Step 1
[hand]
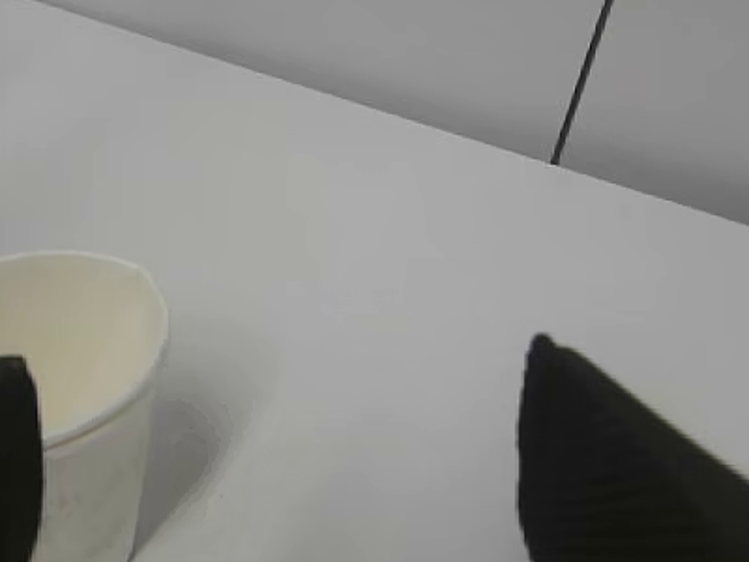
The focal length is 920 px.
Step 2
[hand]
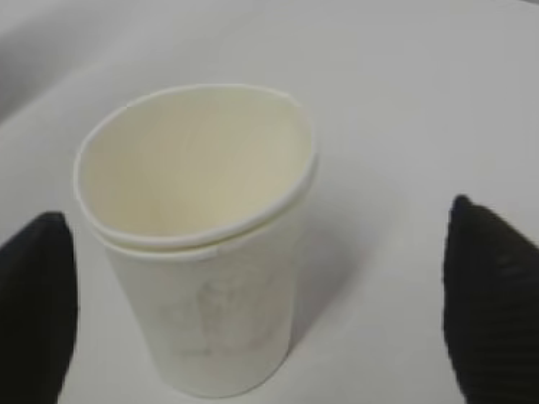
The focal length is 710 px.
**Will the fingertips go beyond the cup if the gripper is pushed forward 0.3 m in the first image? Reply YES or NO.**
YES

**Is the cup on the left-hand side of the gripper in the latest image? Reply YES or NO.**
YES

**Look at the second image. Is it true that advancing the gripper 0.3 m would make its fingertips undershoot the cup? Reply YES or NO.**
NO

